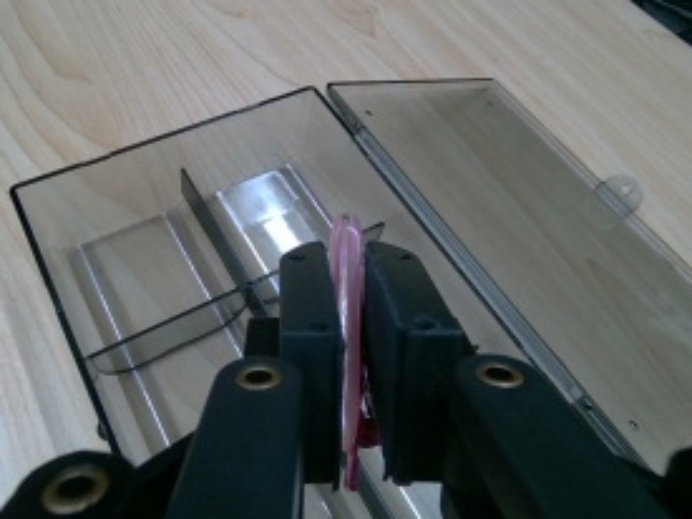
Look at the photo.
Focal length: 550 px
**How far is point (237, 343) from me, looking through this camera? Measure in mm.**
207

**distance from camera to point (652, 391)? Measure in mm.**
232

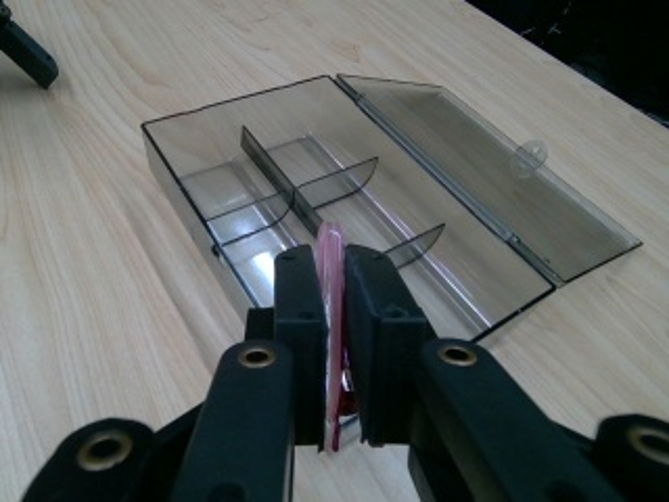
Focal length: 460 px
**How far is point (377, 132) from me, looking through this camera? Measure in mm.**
268

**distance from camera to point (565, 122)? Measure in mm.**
385

